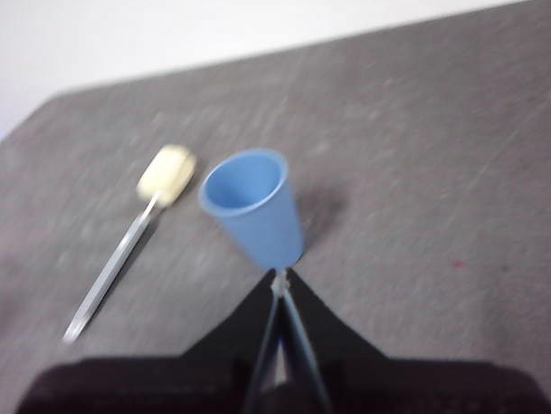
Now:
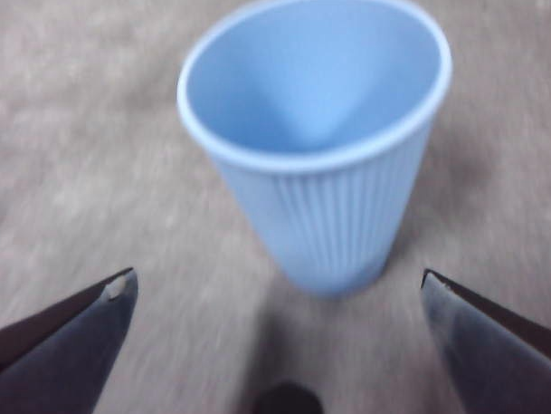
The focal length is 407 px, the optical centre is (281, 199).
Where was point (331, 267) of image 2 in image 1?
[271, 252]
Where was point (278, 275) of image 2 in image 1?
[256, 269]
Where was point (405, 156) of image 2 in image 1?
[277, 202]
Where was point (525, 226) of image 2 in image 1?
[360, 223]
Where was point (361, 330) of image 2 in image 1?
hidden
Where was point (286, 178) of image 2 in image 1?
[240, 215]
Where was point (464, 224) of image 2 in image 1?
[335, 228]
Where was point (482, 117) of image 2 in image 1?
[343, 179]
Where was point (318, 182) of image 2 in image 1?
[251, 215]
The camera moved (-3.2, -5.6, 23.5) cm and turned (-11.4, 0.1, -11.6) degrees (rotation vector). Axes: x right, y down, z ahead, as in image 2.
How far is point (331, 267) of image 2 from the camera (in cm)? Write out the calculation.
In image 1: (271, 252)
Lens distortion: small
Without the rotation = (271, 252) rotated by (11.4, -0.1, 11.6) degrees = (268, 168)
Parallax in y = 168 - 267 = -99 px
Pixels from centre = 168 - 199 = -31 px
Depth = (focal length * move down - pixels from centre * move ahead) / parallax = (407 * (-5.6) - (-31) * 23.5) / (-99) = (-2279.2 - (-728.5)) / (-99) = -1550.7 / (-99) = 15.7 cm
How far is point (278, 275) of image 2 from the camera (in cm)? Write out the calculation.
In image 1: (256, 269)
Lens distortion: small
Without the rotation = (256, 269) rotated by (11.4, -0.1, 11.6) degrees = (250, 181)
Parallax in y = 181 - 275 = -94 px
Pixels from centre = 181 - 199 = -18 px
Depth = (focal length * move down - pixels from centre * move ahead) / parallax = (407 * (-5.6) - (-18) * 23.5) / (-94) = (-2279.2 - (-423)) / (-94) = -1856.2 / (-94) = 19.7 cm
